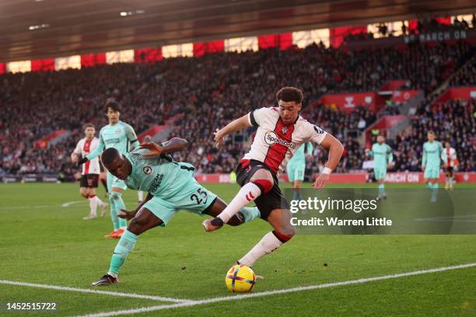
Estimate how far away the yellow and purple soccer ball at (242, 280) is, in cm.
700.4
